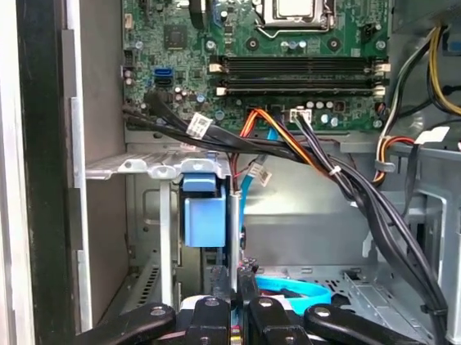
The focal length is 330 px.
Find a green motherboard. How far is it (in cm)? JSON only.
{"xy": [162, 40], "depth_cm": 30.0}
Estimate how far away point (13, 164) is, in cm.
32.8
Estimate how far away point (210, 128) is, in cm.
23.9
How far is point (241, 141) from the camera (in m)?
0.24
